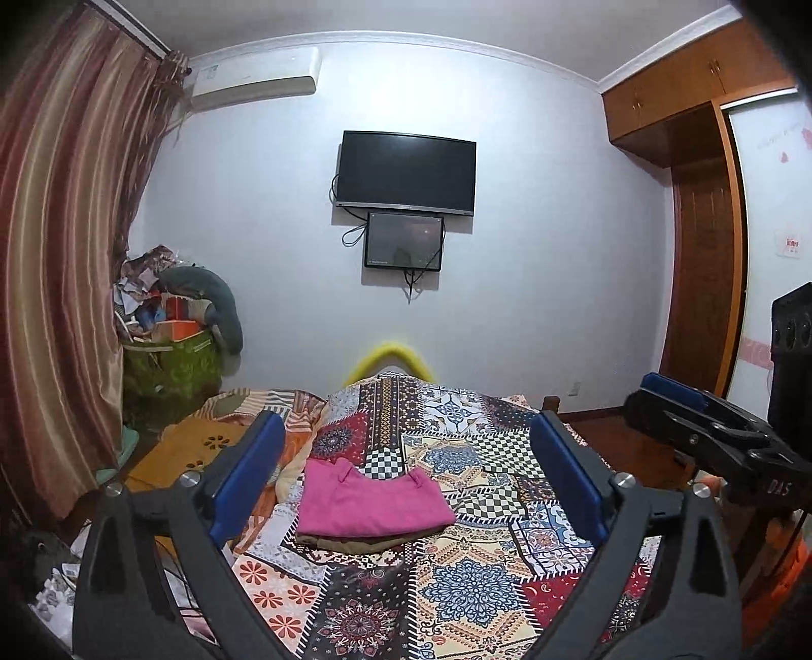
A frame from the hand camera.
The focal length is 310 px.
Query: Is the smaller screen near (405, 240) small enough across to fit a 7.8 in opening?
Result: nope
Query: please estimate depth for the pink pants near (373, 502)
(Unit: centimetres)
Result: ~47.1 cm
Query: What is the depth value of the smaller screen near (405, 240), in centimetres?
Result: ~154.4 cm
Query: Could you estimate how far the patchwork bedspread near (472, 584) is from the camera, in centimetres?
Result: ~30.1 cm
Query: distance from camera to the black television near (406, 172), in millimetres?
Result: ~1484 mm
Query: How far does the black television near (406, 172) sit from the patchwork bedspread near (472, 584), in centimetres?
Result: ~164.5 cm
